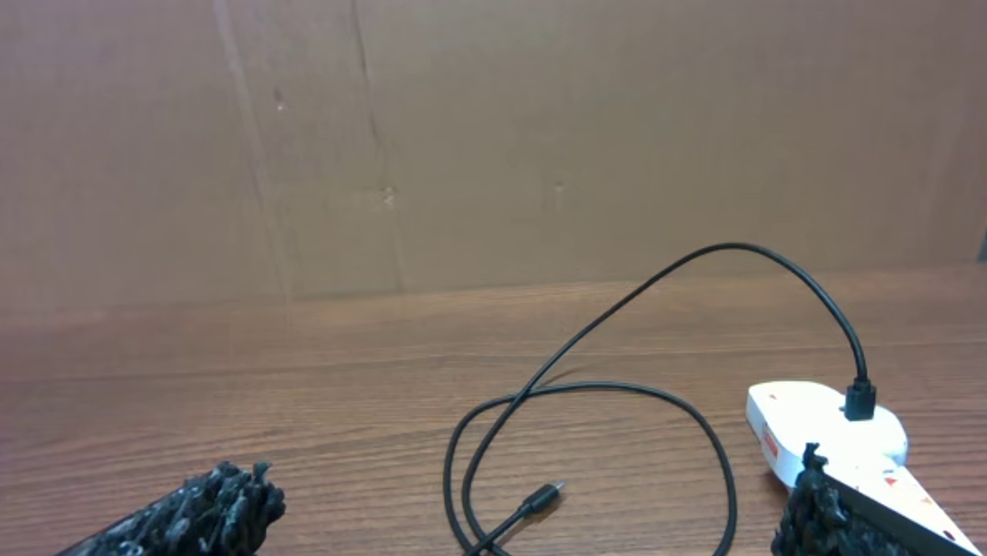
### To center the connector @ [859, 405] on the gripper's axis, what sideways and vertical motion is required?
right by 0.175m, down by 0.099m

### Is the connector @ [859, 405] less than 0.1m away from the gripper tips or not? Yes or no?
no

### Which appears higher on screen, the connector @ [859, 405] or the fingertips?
the connector @ [859, 405]

